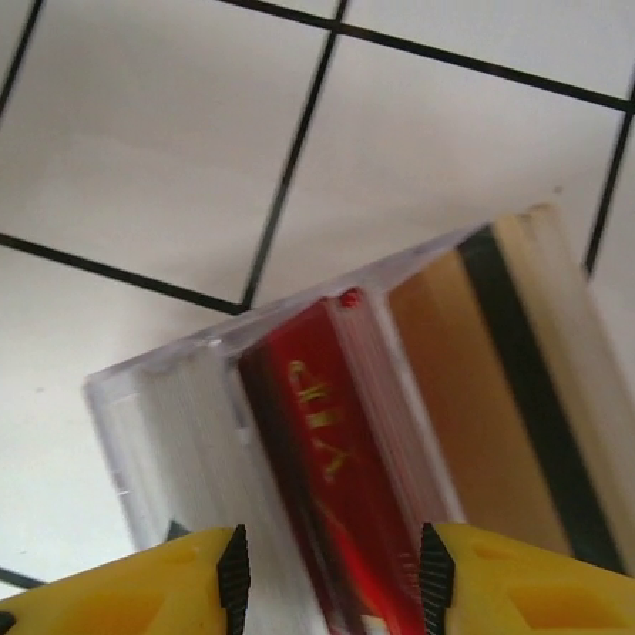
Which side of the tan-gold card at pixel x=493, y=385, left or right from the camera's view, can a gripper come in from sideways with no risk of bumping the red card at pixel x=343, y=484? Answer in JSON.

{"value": "right"}

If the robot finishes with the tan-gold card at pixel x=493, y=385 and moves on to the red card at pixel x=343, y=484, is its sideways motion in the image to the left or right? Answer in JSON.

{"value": "left"}

